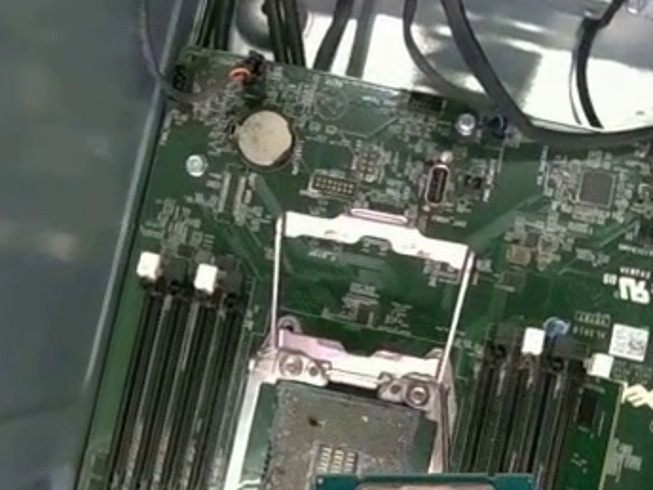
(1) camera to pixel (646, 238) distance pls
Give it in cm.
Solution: 26.8
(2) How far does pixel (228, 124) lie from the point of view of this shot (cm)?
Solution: 27.8
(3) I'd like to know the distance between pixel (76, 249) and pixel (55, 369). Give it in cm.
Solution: 3.9
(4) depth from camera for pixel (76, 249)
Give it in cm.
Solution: 24.4
